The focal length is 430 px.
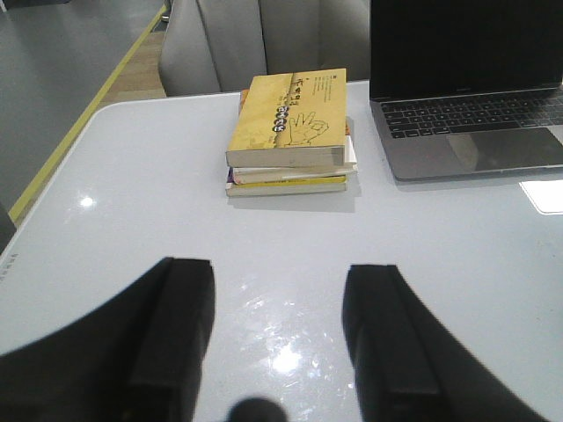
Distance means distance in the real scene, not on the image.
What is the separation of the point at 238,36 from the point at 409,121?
516 mm

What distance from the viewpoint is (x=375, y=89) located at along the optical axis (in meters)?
0.691

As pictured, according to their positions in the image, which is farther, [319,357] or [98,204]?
[98,204]

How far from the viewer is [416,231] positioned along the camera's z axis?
0.479 m

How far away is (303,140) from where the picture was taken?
0.522m

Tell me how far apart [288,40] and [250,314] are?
74.7cm

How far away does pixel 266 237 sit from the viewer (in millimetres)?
495

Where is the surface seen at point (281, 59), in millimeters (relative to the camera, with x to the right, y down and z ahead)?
(-1, -313, 1023)

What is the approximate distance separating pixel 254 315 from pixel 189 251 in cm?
11.8

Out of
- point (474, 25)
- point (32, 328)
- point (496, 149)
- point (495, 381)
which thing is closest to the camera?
point (495, 381)

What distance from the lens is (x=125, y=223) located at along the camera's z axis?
535 millimetres

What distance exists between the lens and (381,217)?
0.502m

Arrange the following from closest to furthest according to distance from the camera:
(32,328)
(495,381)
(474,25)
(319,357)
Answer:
(495,381), (319,357), (32,328), (474,25)

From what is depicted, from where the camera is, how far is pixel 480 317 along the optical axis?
391 millimetres

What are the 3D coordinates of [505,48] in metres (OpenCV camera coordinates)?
(0.338, -0.216, 0.660)

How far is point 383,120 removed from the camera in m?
0.650

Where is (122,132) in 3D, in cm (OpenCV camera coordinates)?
(-26.1, -9.7, 71.1)

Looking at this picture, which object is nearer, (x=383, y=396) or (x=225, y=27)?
(x=383, y=396)

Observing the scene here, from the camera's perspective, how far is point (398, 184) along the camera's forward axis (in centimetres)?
54.7

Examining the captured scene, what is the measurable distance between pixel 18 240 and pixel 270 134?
1.089 feet

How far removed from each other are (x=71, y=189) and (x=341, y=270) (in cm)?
39.3

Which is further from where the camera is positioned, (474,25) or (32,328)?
(474,25)

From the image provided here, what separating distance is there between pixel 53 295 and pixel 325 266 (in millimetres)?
287
